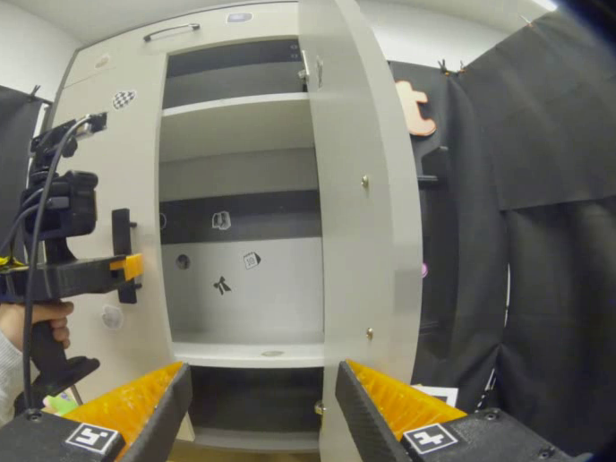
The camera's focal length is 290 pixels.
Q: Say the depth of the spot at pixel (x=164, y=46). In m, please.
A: 0.379
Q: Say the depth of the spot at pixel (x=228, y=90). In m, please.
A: 0.578
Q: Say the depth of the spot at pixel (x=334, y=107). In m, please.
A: 0.221
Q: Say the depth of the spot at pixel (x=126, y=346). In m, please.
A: 0.361
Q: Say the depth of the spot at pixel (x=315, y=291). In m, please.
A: 0.682
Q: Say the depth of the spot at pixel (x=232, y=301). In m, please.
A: 0.677
